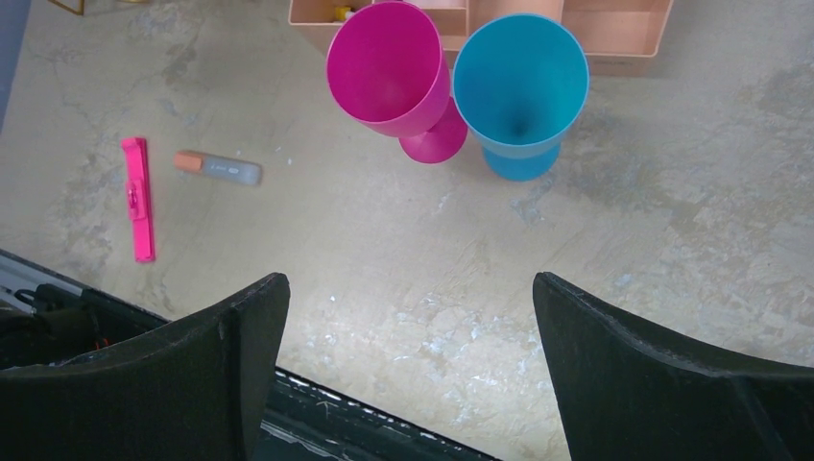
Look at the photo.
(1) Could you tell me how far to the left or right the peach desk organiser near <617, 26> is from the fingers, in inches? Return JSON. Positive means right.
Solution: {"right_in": 7.7}
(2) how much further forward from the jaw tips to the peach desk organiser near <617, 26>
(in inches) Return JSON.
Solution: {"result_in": 12.7}
